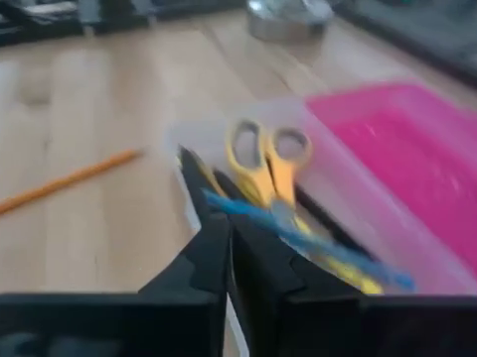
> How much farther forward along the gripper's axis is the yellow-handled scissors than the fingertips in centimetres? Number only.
15.2
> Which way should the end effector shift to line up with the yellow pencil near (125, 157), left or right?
left
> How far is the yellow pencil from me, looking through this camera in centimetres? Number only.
31.1
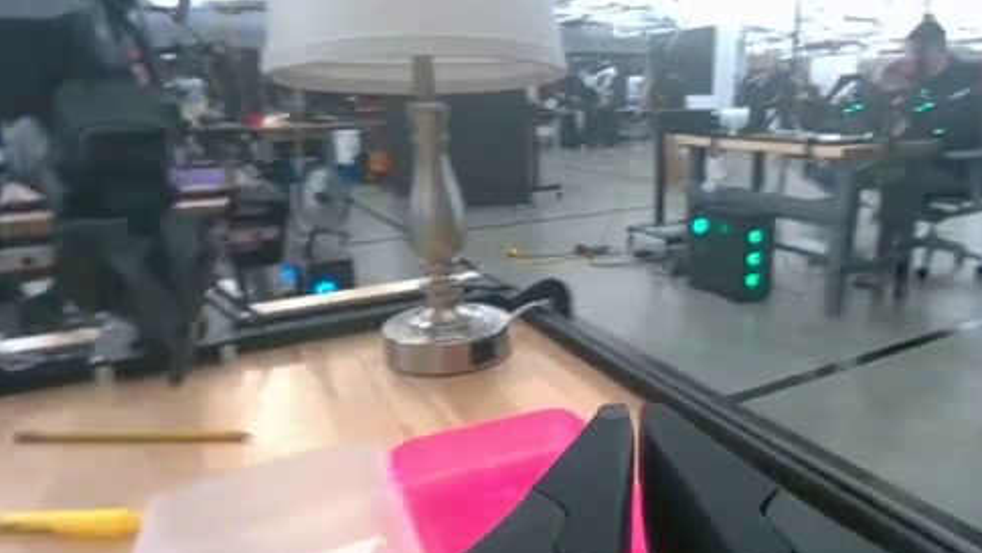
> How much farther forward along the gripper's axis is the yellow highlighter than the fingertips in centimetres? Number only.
23.4
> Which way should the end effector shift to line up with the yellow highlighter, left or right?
left
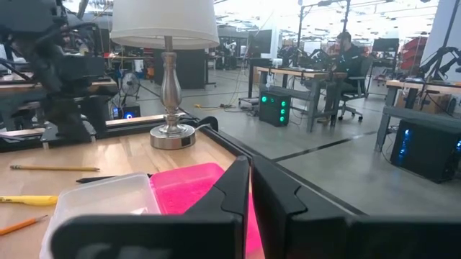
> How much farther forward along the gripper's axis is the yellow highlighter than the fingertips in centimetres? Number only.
22.0
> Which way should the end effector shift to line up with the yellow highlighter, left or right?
left
